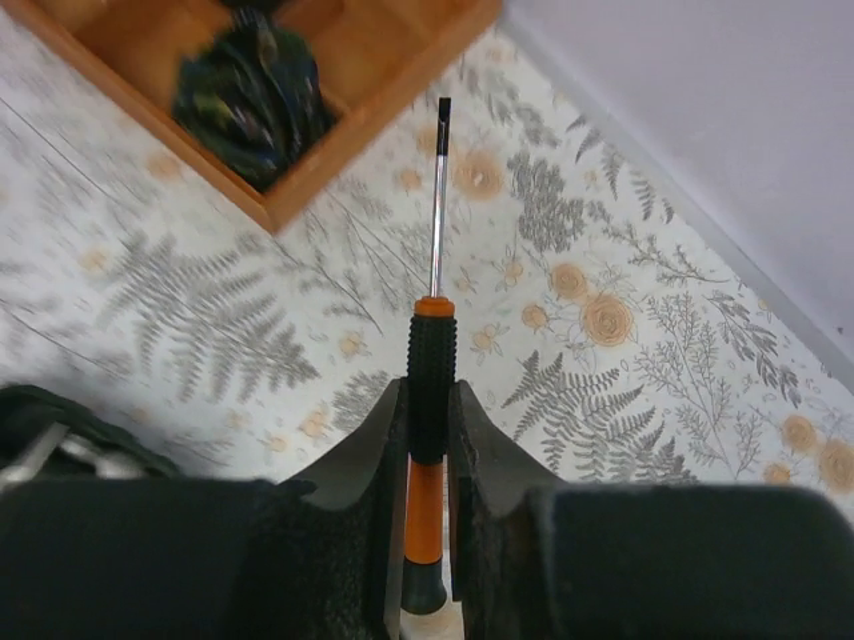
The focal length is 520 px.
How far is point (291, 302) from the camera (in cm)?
36.1
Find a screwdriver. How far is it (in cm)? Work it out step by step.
Location: (431, 366)
Edges: (409, 355), (456, 356)
Apparent size = √((456 − 409)² + (356 − 355)²) = 47 px
Actual size ≈ 1.3 cm
Distance from the camera = focal length × actual size ÷ apparent size = 520 × 1.3 ÷ 47 = 14.4 cm
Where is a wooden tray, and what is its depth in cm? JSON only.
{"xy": [380, 50], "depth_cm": 40.1}
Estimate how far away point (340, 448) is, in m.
0.094
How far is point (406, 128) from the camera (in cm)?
40.0
